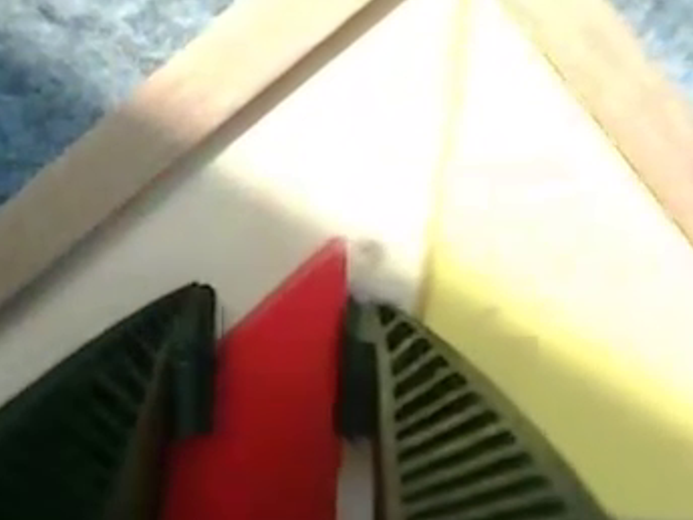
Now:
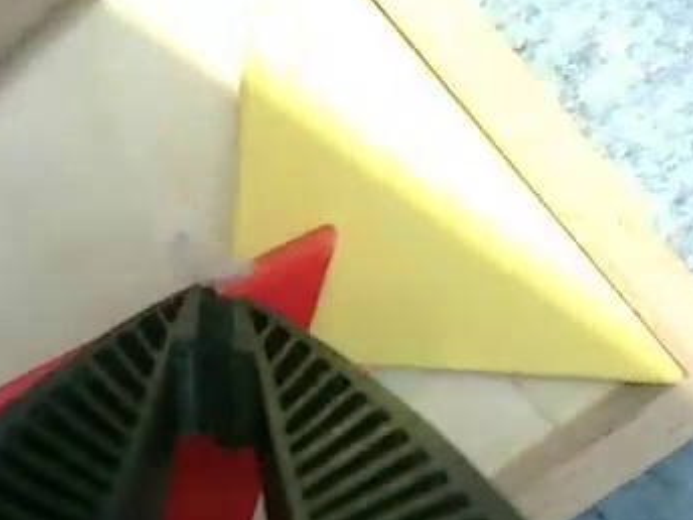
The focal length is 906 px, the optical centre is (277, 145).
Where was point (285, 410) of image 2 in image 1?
on the gripper
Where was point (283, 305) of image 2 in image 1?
hidden
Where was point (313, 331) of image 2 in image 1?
hidden
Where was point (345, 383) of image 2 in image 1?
on the gripper
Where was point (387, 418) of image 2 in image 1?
on the gripper
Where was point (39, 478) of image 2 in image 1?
on the gripper
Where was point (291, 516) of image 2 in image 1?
on the gripper
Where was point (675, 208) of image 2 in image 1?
out of view
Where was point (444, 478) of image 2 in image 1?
on the gripper
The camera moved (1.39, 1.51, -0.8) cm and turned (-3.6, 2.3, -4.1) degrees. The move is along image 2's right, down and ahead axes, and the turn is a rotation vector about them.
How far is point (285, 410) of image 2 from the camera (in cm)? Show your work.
Same point in image 1: it moves with the camera, so can't triangulate
Depth by eye ≈ 10.3 cm
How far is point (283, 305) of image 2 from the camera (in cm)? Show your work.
Same point in image 1: hidden, so can't triangulate
Depth by eye ≈ 12.9 cm
